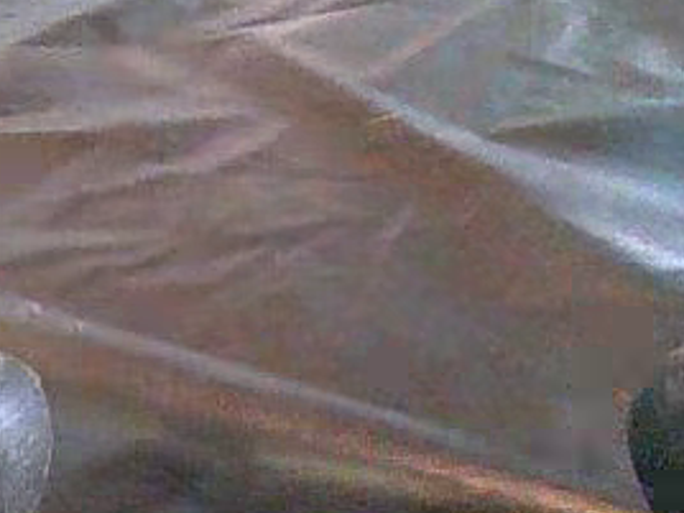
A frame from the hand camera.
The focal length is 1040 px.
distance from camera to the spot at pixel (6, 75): 0.30 m.
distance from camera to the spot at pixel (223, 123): 0.28 m.
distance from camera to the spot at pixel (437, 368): 0.21 m.
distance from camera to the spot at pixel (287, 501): 0.18 m.
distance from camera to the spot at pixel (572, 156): 0.27 m.
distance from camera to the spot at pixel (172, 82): 0.30 m.
